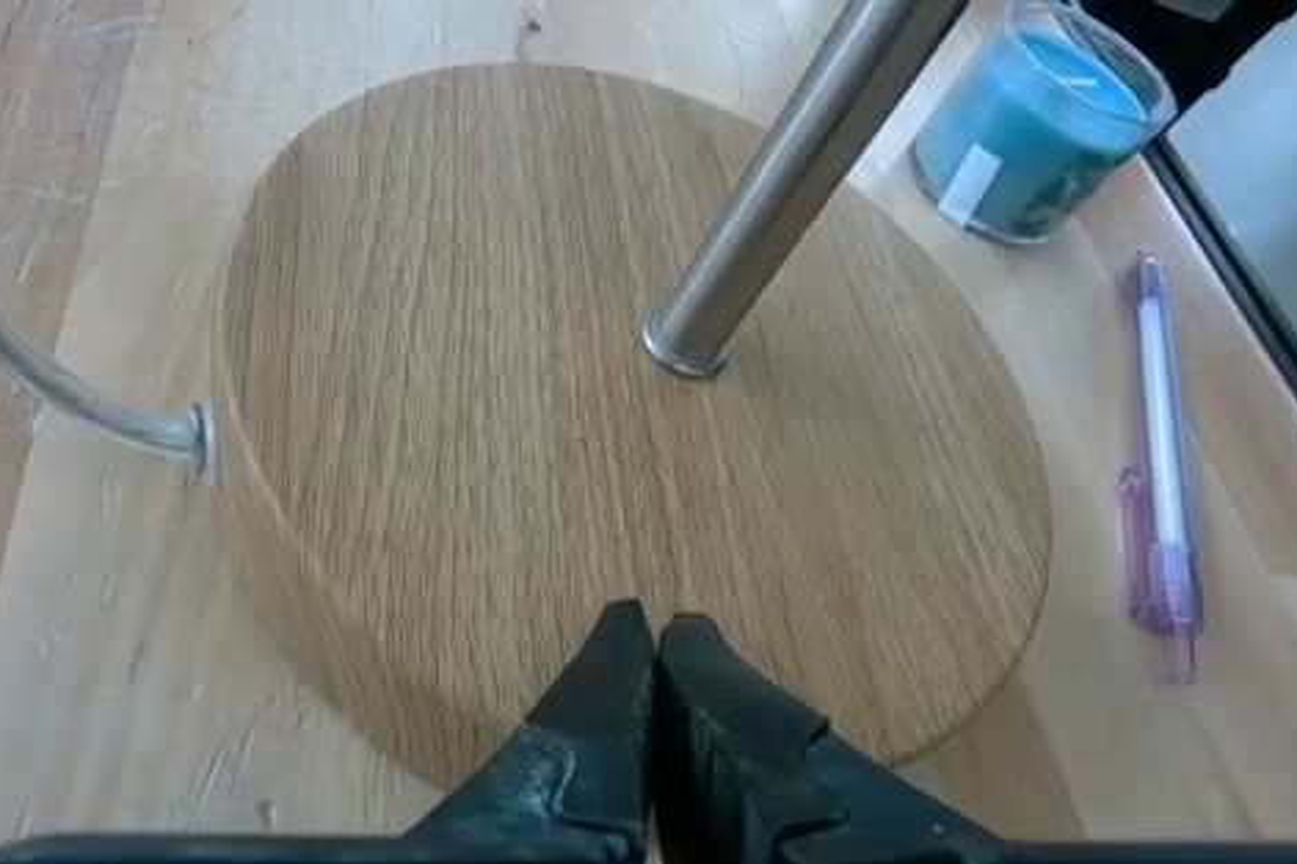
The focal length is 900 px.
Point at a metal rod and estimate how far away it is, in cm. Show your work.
Pixel: (843, 120)
Endpoints: (760, 146), (831, 194)
Apparent span = √((831 - 760)² + (194 - 146)²) = 86 px
Real span ≈ 1.2 cm
Distance = focal length × real span / apparent span = 900 × 1.2 / 86 = 12.6 cm
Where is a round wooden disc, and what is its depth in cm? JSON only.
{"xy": [487, 481], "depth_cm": 13.4}
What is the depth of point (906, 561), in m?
0.15
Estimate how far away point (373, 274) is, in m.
0.14
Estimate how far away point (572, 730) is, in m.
0.07
